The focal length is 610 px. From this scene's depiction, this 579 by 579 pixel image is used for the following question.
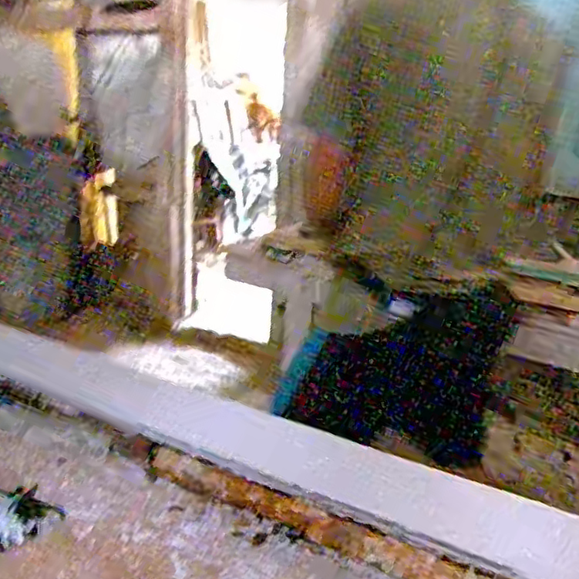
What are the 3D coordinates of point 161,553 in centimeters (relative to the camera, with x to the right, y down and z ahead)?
(-13.2, 26.9, 60.6)

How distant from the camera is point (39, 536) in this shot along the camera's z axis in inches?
22.91

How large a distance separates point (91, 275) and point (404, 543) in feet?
1.450

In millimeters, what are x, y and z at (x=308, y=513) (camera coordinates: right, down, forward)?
(16, 233, 629)

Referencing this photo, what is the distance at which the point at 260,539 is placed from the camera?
2.069 feet

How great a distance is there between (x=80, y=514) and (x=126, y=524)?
0.160 ft

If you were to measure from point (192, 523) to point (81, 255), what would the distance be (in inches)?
12.51

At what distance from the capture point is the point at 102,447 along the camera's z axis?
0.719m

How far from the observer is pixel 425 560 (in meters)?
0.588

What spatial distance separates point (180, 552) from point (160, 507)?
67mm

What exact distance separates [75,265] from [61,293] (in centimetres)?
3.6

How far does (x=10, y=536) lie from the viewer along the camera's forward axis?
563 mm

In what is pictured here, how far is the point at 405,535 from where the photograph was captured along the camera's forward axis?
1.966 feet

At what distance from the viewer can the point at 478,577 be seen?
57.0 cm

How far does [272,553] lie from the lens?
613 mm

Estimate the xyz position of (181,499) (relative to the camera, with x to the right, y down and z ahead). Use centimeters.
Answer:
(-12.4, 23.7, 67.3)

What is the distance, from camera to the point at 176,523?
64.4 cm
